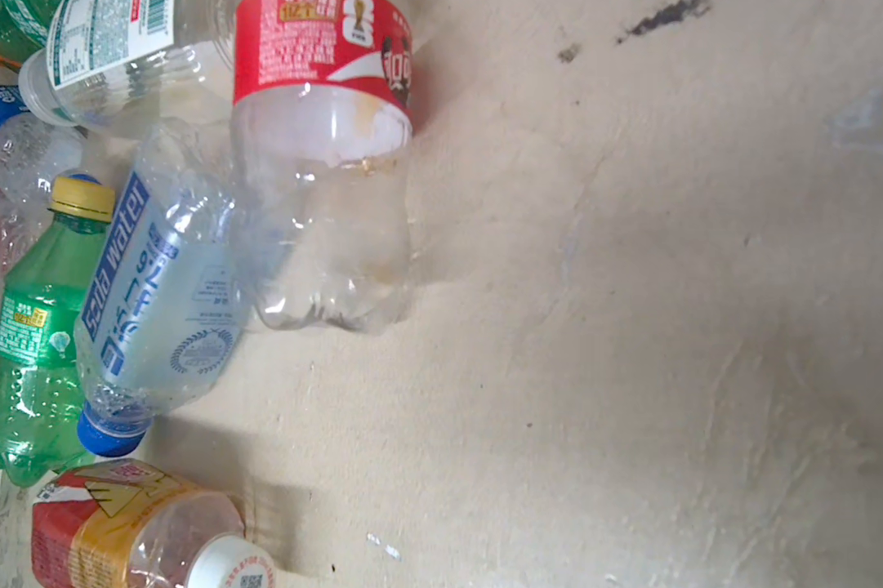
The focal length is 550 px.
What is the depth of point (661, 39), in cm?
15.4
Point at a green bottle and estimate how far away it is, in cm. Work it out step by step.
Location: (33, 446)
Endpoints: (31, 484), (58, 177)
Span in pixels = sqrt((58 - 31)**2 + (484 - 177)**2) = 308 px
Actual span ~ 15.8 cm
Distance from the camera = focal length * actual span / span in pixels = 550 * 15.8 / 308 = 28.2 cm
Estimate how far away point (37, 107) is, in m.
0.323
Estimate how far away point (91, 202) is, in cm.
29.9
